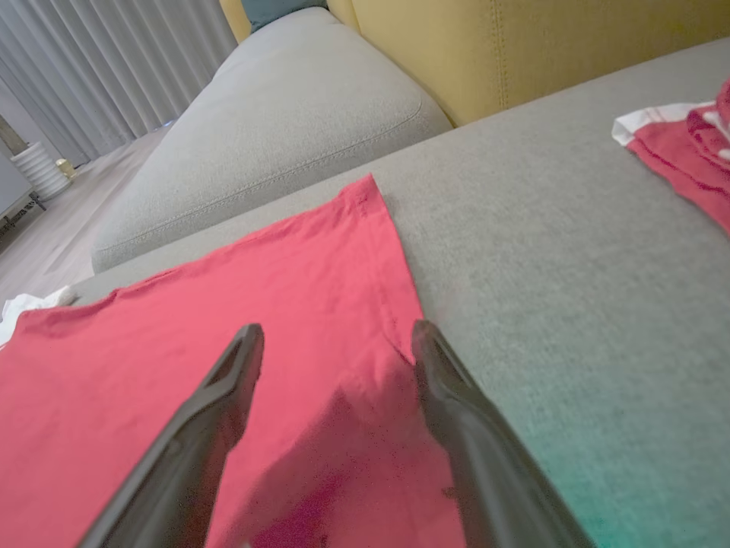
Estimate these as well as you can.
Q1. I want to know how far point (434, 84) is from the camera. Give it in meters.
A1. 0.55 meters

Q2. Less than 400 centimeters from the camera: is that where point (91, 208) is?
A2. Yes

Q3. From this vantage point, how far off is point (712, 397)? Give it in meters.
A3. 0.10 meters

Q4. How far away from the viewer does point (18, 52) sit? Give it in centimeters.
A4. 284 centimeters

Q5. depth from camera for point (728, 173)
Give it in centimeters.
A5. 16 centimeters

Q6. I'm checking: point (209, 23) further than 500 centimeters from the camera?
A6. No

